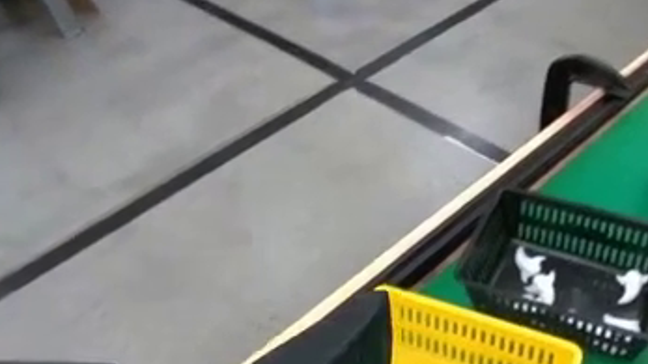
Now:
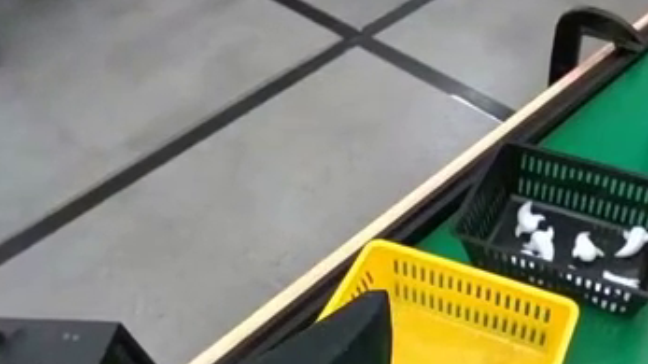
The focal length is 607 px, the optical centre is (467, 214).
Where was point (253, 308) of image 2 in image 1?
[246, 350]
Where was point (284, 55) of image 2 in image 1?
[278, 96]
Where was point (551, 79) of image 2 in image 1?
[543, 123]
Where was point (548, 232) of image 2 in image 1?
[549, 276]
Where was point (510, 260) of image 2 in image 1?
[513, 304]
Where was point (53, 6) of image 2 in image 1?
[51, 49]
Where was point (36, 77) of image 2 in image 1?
[32, 118]
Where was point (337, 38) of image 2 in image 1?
[331, 80]
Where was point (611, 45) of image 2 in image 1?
[600, 91]
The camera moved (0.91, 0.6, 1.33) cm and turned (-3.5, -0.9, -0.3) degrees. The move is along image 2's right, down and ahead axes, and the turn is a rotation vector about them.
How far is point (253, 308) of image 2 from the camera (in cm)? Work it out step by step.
Same point in image 1: (246, 350)
Lens distortion: small
With the camera's turn undone = (246, 350) rotated by (3.5, 0.9, 0.3) degrees = (259, 310)
Parallax in x = 259 - 253 = 6 px, too small to triangulate
Depth by eye ≈ 139.1 cm
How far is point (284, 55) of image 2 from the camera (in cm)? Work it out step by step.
Same point in image 1: (278, 96)
Lens distortion: small
With the camera's turn undone = (278, 96) rotated by (3.5, 0.9, 0.3) degrees = (287, 57)
Parallax in x = 287 - 284 = 3 px, too small to triangulate
Depth by eye ≈ 208.5 cm
